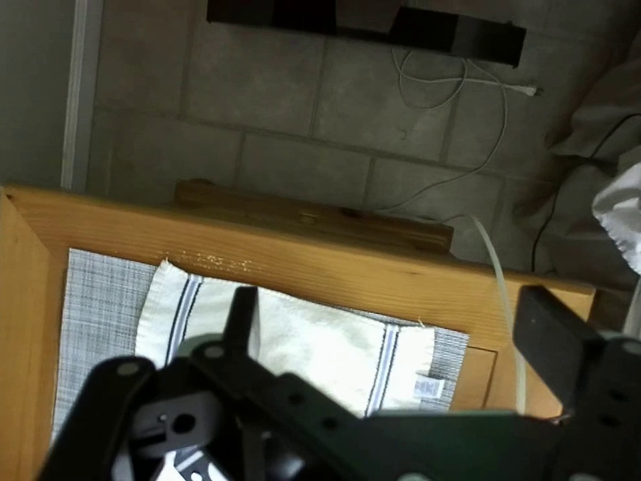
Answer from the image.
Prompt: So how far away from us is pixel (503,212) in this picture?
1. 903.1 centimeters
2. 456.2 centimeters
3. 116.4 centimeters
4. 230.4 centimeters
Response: 3

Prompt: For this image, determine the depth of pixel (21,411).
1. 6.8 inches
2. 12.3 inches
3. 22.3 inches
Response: 3

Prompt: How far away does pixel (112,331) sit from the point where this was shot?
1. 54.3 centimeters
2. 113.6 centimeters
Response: 1

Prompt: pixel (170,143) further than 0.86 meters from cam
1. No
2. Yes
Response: 2

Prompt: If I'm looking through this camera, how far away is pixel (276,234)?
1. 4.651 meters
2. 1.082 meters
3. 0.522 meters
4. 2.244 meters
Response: 3

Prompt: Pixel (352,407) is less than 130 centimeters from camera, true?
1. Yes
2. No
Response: 1

